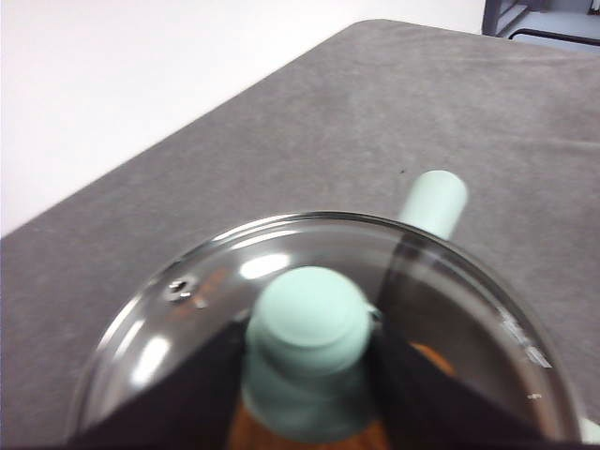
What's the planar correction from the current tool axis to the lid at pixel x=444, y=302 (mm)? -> 57 mm to the right, 23 mm down
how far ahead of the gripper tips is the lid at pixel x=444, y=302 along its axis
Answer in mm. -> 53 mm
